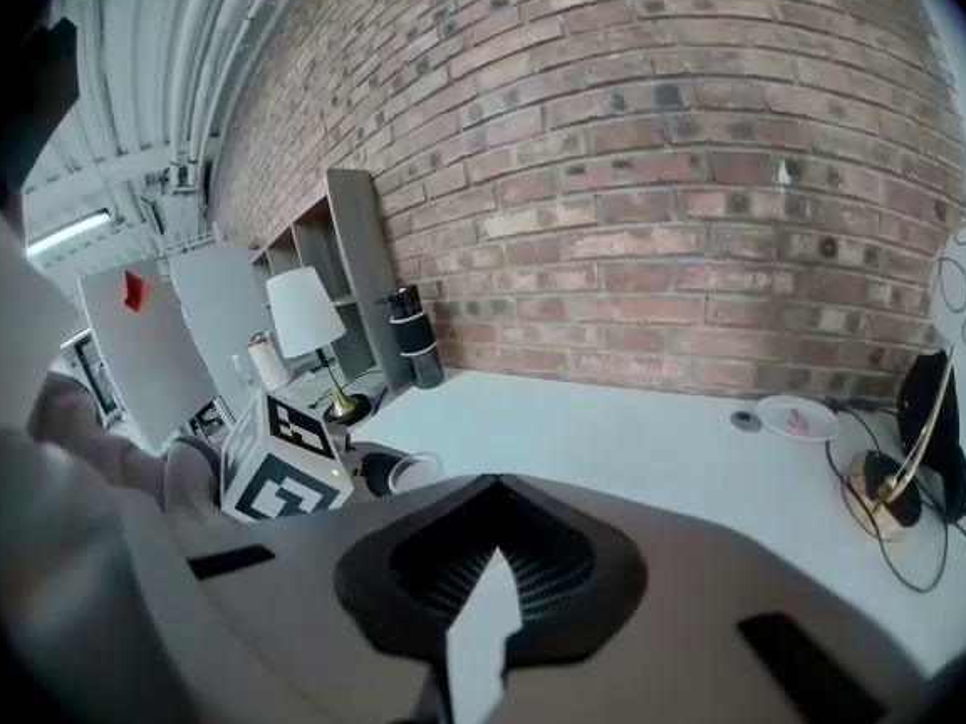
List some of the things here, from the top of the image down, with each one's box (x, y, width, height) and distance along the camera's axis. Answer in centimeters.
- gray wooden shelf: [252, 169, 161, 225]; 50.4 cm
- white lampshade lamp: [267, 268, 102, 156]; 45.7 cm
- black cylindrical bottle: [386, 285, 58, 104]; 54.7 cm
- white plate: [387, 452, 56, 42]; 23.9 cm

